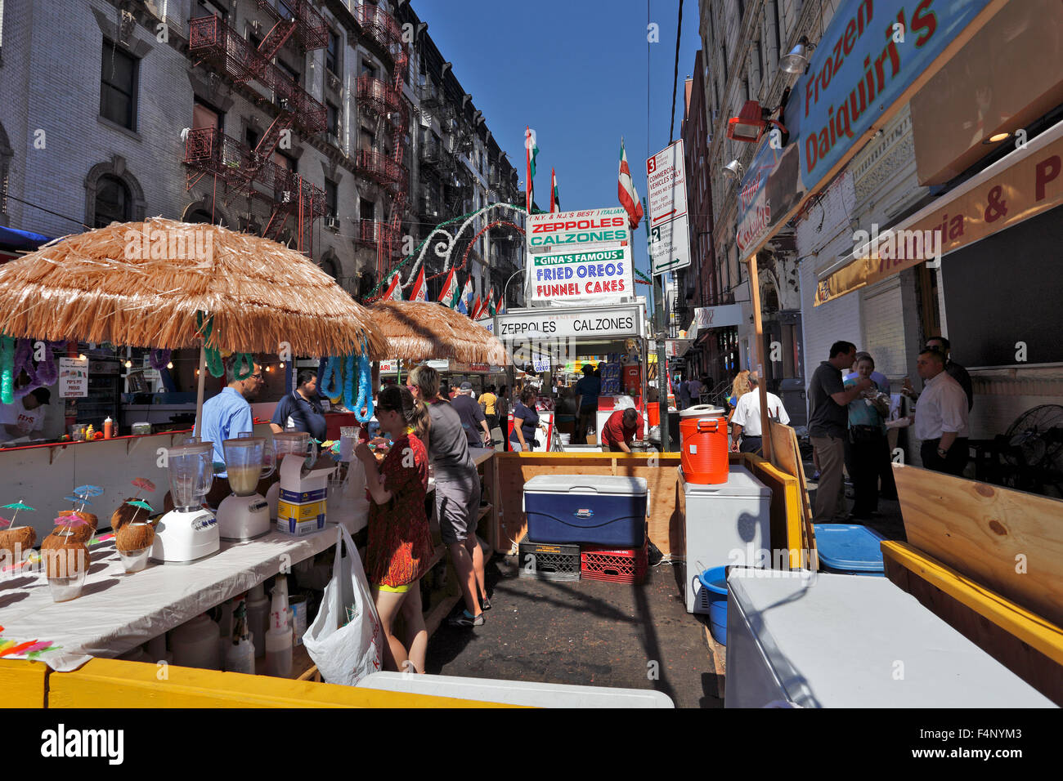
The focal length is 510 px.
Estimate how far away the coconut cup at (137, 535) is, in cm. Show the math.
Edge pixels: (115, 535), (154, 535)
Physical span ≈ 17.9 cm
Span in the image = 154 - 115 = 39 px
Distance = focal length · physical span / span in the image = 510 · 17.9 / 39 = 234.1 cm
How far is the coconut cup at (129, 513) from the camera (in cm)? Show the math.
Edge pixels: (110, 522), (152, 508)
Physical span ≈ 21.7 cm
Span in the image = √((152 - 110)² + (522 - 508)²) = 44 px
Distance = focal length · physical span / span in the image = 510 · 21.7 / 44 = 251.5 cm
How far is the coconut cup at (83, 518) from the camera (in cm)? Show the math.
Edge pixels: (59, 511), (90, 537)
Physical span ≈ 19.2 cm
Span in the image = √((90 - 59)² + (537 - 511)²) = 40 px
Distance = focal length · physical span / span in the image = 510 · 19.2 / 40 = 244.8 cm
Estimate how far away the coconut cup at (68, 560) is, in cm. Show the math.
Edge pixels: (42, 560), (89, 560)
Physical span ≈ 18.7 cm
Span in the image = 89 - 42 = 47 px
Distance = focal length · physical span / span in the image = 510 · 18.7 / 47 = 202.9 cm
